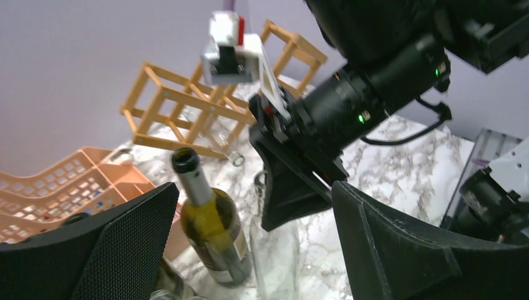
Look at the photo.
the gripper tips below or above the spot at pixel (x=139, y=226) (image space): above
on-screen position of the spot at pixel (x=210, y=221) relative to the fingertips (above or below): below
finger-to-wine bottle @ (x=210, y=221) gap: 19.4 cm
